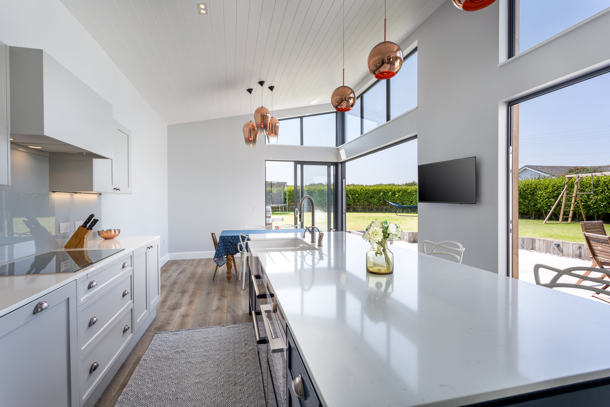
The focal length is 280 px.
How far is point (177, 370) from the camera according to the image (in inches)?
83.5

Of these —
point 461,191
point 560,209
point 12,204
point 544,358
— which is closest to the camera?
point 544,358

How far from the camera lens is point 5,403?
3.57ft

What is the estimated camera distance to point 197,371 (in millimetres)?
2121

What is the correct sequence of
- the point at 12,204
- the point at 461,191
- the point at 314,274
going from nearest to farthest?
1. the point at 314,274
2. the point at 12,204
3. the point at 461,191

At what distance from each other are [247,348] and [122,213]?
7.31ft

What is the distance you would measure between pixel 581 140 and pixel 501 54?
112 cm

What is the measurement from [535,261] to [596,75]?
1601 mm

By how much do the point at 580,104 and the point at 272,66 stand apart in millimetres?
3348

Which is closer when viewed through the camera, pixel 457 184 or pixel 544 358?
pixel 544 358

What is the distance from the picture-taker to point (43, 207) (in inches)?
82.6

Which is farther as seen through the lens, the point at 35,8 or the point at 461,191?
the point at 461,191

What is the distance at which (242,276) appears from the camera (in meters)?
4.74

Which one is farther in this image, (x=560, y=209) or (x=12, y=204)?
(x=560, y=209)

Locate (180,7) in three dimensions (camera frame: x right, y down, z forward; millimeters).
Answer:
(-1033, -1626, 2340)

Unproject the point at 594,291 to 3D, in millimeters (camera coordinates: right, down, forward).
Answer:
(1207, 367, 1172)

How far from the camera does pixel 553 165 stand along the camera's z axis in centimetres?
241

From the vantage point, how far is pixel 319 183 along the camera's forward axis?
6980 mm

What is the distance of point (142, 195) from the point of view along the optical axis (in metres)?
4.23

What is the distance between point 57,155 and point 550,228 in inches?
163

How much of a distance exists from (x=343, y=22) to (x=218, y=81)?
193 cm

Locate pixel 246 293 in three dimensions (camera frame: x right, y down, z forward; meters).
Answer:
(-0.80, 1.24, 3.87)

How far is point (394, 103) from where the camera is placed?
185 inches
